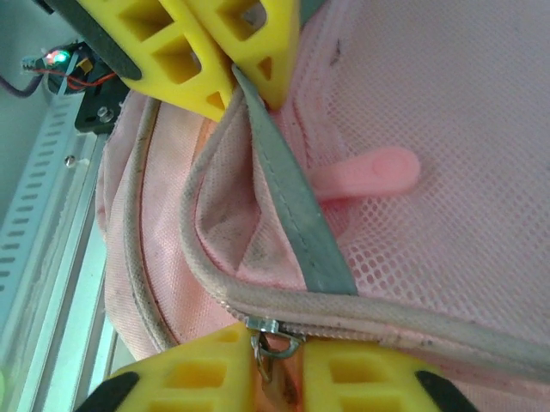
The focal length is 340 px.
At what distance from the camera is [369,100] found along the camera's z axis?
107 mm

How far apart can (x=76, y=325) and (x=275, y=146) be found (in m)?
0.199

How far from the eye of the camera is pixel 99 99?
0.299 meters

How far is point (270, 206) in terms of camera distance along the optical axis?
0.086 meters

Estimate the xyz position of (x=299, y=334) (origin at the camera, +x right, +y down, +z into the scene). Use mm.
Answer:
(5, 29, 76)

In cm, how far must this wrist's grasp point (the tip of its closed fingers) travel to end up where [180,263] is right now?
3.9

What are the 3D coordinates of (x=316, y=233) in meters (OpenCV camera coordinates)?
(0.009, 0.006, 0.079)

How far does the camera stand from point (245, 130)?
0.094 meters

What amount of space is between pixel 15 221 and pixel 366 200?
0.294 meters

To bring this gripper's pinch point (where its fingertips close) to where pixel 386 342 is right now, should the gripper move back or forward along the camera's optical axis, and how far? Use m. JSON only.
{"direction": "back", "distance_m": 0.022}

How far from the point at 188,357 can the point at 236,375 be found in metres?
0.013

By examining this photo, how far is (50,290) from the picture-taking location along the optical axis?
0.230m

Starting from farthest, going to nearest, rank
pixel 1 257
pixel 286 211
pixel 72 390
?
pixel 1 257
pixel 72 390
pixel 286 211

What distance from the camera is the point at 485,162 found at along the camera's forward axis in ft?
0.315

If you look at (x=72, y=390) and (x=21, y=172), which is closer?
(x=72, y=390)

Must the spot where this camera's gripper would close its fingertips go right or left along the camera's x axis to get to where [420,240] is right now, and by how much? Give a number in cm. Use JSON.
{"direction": "right", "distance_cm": 3.7}

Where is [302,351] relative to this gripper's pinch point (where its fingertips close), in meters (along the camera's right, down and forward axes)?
(0.005, -0.003, -0.019)

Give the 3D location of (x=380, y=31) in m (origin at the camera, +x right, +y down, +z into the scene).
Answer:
(0.036, -0.061, 0.117)

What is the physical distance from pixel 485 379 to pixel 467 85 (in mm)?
85

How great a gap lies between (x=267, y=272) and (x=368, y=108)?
0.205 feet

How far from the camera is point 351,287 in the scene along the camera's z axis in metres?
0.074

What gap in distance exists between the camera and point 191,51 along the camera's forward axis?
0.093 meters

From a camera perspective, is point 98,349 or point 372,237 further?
point 98,349

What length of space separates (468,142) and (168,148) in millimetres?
99

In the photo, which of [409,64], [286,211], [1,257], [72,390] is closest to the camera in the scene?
[286,211]

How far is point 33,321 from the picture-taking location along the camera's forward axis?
22.3cm

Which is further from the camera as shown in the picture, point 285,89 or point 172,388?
point 285,89
